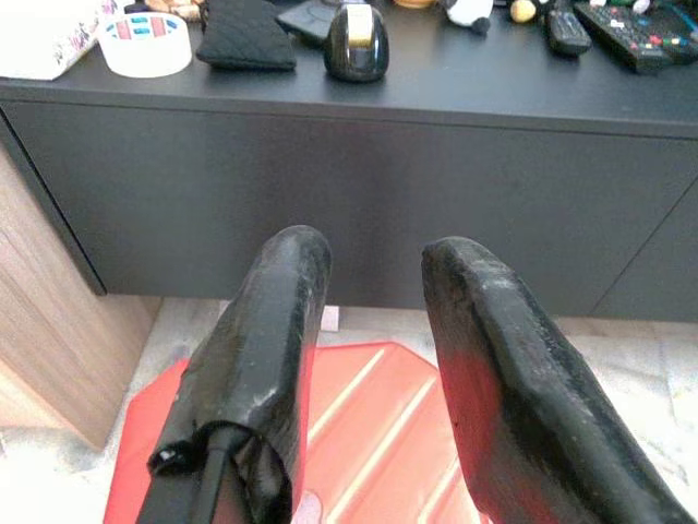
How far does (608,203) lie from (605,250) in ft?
0.270

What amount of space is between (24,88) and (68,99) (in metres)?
0.038

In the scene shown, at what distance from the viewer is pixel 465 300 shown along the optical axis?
0.237ft

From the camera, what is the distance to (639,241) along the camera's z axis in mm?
551

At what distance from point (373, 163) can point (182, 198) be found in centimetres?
22.8

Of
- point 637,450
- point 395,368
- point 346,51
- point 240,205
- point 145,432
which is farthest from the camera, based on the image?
point 240,205

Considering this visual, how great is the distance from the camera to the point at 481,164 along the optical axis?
474 mm

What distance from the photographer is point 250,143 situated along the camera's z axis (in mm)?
463

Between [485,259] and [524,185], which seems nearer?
[485,259]

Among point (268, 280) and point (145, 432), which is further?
point (145, 432)

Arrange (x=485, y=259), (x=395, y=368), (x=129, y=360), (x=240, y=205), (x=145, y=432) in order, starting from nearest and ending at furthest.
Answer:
(x=485, y=259) → (x=145, y=432) → (x=395, y=368) → (x=240, y=205) → (x=129, y=360)

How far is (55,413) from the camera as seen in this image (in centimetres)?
58.7

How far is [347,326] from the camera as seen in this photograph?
892 mm

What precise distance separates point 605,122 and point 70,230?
0.636 metres

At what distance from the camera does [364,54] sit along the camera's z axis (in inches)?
17.46

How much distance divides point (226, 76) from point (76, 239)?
0.985ft

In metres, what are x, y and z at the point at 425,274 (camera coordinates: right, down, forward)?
(0.018, 0.004, 0.099)

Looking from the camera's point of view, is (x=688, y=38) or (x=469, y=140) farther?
(x=688, y=38)

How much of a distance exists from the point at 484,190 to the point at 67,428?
0.655 m

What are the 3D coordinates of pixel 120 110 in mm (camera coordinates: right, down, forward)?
(-226, -147, 438)

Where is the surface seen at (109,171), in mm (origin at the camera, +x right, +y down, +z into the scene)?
(-265, -95, 489)

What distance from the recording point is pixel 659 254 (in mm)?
567

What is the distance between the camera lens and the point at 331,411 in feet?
1.113
